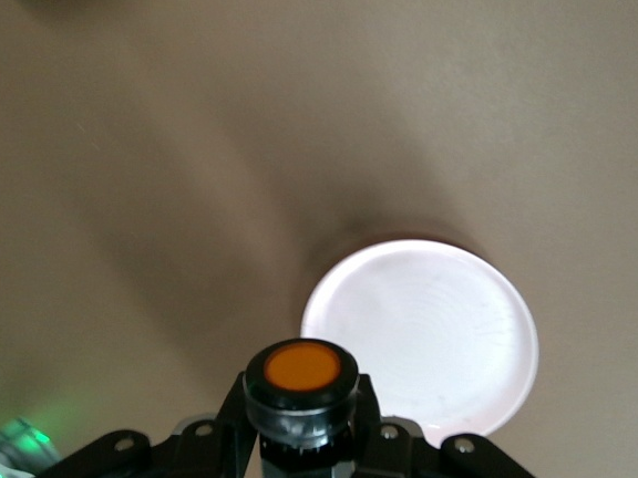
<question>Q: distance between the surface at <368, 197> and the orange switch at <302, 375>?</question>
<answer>approx. 227 mm</answer>
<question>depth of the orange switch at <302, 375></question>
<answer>approx. 126 mm</answer>
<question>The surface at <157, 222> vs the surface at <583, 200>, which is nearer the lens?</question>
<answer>the surface at <583, 200></answer>
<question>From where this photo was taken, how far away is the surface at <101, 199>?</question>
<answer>approx. 394 mm</answer>
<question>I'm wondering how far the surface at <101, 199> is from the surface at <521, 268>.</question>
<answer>approx. 364 mm</answer>
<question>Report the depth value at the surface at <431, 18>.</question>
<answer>approx. 296 mm</answer>
